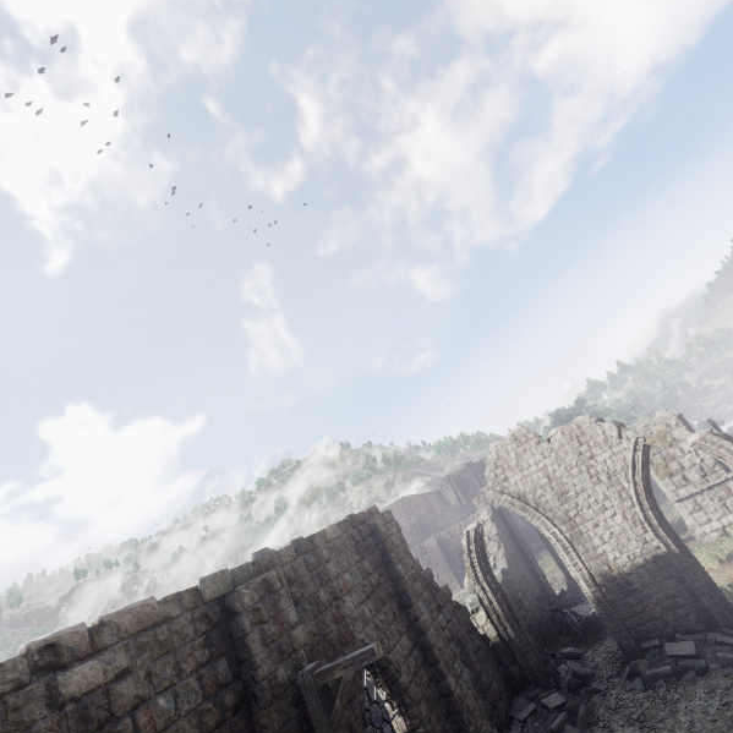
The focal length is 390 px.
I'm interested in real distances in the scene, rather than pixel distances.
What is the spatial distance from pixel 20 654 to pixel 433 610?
9.91 metres

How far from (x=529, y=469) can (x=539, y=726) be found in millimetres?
7036

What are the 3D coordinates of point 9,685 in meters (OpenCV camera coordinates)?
(-4.12, 3.71, 4.66)

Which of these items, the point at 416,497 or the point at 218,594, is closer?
the point at 218,594

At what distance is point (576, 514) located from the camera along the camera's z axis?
1325cm

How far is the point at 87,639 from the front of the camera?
5.42 m

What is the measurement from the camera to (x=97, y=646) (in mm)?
5456

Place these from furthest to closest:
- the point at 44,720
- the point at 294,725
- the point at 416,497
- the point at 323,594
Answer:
the point at 416,497 → the point at 323,594 → the point at 294,725 → the point at 44,720

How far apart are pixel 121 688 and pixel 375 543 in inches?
291

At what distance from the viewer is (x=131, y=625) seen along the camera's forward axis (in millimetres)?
5883

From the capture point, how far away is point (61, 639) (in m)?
5.23

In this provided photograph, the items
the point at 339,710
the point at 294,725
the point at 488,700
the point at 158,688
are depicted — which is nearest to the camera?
the point at 158,688

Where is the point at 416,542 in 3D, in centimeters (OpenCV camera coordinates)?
(744, 2615, 5785)

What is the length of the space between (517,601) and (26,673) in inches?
721

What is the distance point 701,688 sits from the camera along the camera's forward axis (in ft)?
31.7

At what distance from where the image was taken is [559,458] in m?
13.7

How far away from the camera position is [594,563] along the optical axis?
42.1 feet

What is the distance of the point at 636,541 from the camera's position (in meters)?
12.4

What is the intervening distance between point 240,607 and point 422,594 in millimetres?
6612

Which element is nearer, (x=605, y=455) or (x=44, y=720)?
(x=44, y=720)

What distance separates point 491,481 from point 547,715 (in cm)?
661

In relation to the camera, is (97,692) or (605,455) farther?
(605,455)

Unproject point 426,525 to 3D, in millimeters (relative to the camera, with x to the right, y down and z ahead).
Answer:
(8845, 23545, 57563)
